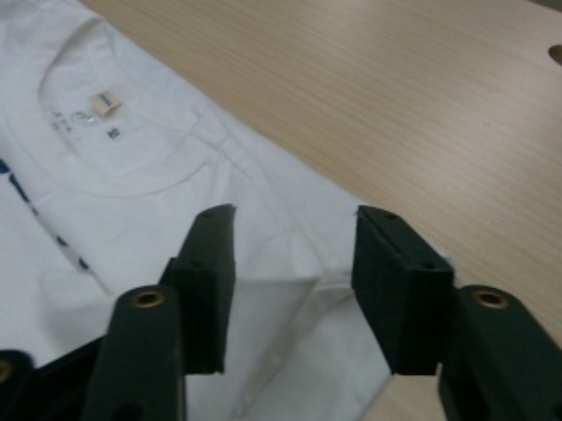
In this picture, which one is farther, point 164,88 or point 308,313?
point 164,88

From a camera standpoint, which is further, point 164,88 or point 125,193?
point 164,88

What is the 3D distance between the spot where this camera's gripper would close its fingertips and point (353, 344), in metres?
0.049

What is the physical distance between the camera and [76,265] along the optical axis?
15.6 cm

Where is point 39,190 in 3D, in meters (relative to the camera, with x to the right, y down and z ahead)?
(-0.110, -0.009, 0.168)

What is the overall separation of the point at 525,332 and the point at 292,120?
18.0 cm

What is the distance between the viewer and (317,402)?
0.111 meters

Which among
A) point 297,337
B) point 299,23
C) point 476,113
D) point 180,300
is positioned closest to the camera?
point 180,300

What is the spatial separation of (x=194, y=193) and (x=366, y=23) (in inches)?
8.97

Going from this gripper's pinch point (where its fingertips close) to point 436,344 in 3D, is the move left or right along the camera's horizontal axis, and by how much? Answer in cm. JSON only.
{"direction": "right", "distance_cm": 2.9}

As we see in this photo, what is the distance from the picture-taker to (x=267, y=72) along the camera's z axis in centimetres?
25.4

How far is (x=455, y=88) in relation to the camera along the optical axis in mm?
271

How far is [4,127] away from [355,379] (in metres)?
0.198

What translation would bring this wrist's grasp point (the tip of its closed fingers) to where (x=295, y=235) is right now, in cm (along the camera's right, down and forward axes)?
(0.4, 0.5, 5.7)

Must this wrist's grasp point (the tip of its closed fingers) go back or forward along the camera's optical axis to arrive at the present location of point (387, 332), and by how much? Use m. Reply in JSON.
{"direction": "back", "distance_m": 0.030}

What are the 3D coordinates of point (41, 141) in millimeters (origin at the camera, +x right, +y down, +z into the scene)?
(-120, -35, 184)

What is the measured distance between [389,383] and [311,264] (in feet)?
0.171

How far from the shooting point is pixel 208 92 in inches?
9.14

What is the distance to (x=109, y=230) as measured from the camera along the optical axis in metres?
0.162

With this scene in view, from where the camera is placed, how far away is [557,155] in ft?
0.783

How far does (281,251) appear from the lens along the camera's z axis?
16.3cm

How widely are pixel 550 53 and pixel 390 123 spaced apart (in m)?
0.203

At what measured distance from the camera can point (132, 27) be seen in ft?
0.880

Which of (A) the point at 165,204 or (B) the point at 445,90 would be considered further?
(B) the point at 445,90

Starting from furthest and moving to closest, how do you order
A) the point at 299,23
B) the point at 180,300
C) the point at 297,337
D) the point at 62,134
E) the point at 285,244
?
1. the point at 299,23
2. the point at 62,134
3. the point at 285,244
4. the point at 297,337
5. the point at 180,300

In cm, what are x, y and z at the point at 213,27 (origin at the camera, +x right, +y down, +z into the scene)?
(-5.1, -13.8, 28.3)

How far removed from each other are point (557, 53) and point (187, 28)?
1.018ft
